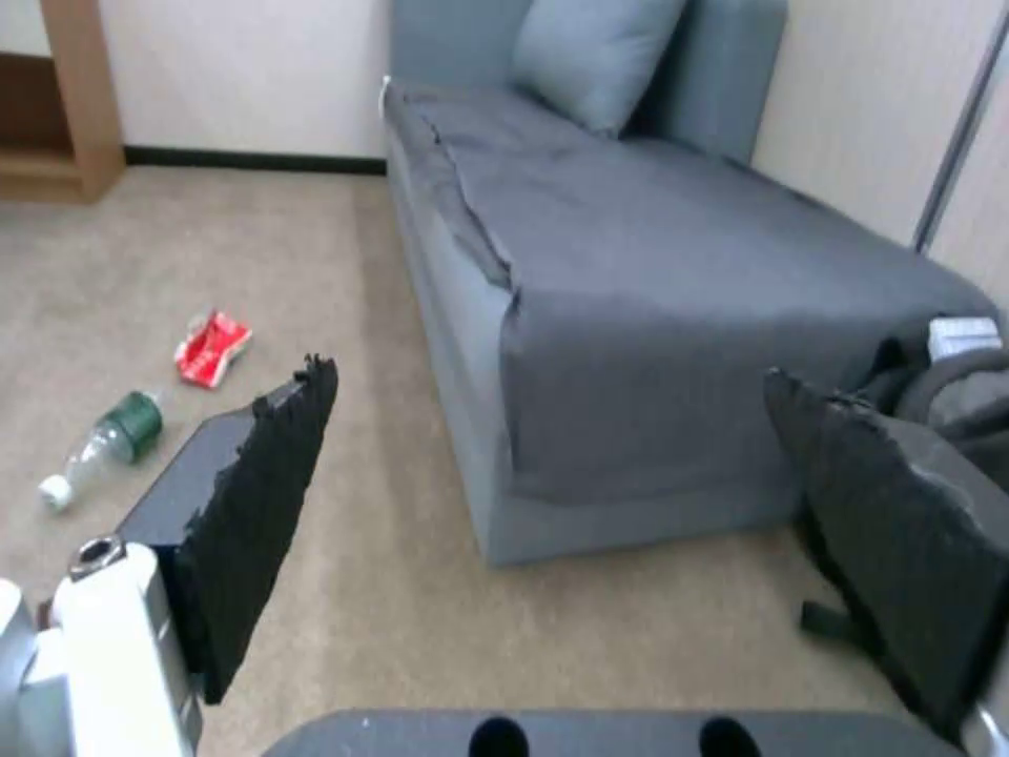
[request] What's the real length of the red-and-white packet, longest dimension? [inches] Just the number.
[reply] 5.6
